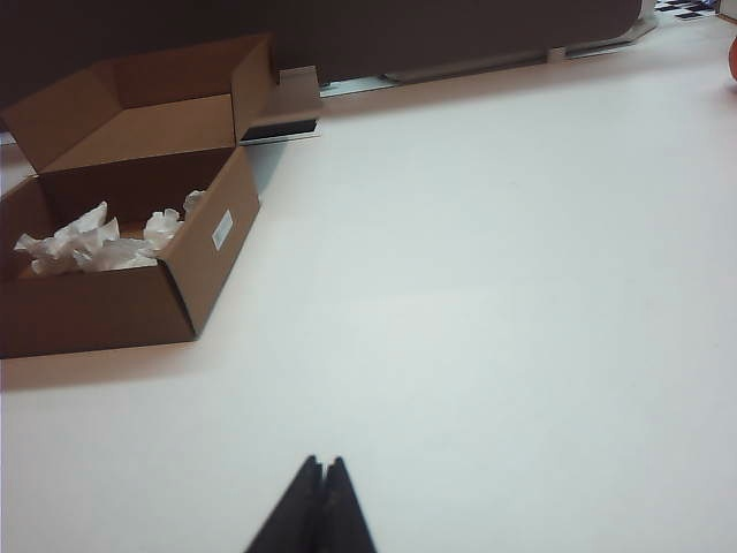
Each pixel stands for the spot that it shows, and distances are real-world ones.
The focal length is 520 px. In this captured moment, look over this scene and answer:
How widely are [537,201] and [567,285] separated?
0.371 ft

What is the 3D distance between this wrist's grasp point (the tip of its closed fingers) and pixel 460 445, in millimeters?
168

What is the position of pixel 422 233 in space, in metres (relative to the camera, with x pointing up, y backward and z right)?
(0.033, -0.412, 0.037)

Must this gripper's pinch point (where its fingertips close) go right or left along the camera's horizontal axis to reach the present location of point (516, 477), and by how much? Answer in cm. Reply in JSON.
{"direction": "right", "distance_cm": 7.1}

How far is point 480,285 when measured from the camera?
34.7cm

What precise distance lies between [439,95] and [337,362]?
0.480 m

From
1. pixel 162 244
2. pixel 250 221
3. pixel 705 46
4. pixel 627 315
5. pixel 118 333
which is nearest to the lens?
pixel 627 315

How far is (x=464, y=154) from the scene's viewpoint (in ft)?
1.699

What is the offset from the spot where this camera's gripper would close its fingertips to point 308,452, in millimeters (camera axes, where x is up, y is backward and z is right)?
(-51, -164, -24)

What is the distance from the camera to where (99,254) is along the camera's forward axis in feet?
1.250

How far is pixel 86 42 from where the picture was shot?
70.0 cm

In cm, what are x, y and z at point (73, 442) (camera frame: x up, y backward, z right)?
(-9.2, -28.9, -16.6)

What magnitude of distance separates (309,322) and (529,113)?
1.251 feet

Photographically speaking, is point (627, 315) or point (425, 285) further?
point (425, 285)

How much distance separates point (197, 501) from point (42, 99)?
44.9 cm

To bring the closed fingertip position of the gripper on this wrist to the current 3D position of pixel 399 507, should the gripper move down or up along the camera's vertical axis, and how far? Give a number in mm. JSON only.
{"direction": "down", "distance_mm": 64}

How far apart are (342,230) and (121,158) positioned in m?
0.220

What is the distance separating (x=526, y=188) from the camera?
0.444 metres

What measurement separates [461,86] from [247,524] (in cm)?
60.8

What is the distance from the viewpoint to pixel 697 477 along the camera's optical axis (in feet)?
0.722

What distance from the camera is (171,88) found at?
620 millimetres

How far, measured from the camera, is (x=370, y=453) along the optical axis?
0.833ft

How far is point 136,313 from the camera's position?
13.08 inches

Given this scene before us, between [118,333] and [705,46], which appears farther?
[705,46]

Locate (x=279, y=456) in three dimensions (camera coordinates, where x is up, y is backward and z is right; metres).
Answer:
(-0.090, -0.261, -0.048)

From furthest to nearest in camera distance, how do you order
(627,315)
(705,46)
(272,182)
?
(705,46) > (272,182) > (627,315)

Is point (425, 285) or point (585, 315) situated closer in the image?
point (585, 315)
